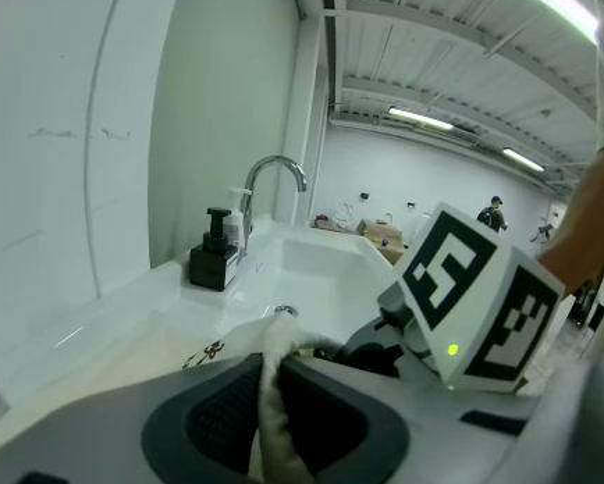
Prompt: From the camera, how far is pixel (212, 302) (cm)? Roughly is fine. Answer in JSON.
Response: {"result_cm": 32}

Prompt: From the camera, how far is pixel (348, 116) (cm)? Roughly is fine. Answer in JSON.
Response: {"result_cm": 416}

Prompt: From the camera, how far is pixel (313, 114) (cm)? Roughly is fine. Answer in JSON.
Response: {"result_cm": 256}

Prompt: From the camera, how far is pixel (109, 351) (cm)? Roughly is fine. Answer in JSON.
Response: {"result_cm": 17}

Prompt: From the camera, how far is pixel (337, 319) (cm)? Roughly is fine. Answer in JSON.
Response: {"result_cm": 60}

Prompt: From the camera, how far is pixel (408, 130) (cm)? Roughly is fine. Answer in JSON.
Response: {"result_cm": 400}

